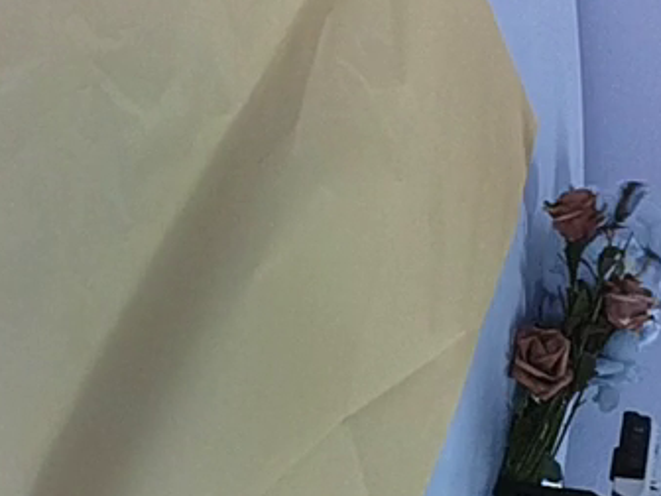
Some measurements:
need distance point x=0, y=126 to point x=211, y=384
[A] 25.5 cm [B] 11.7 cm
B
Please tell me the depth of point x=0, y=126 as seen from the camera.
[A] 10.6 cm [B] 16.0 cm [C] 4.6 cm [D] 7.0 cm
B
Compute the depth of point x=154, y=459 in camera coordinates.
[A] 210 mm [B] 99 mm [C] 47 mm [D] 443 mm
A
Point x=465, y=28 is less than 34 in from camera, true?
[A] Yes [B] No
A
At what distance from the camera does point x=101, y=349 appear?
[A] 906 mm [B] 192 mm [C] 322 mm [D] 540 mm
B
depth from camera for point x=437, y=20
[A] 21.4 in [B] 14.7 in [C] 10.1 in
B
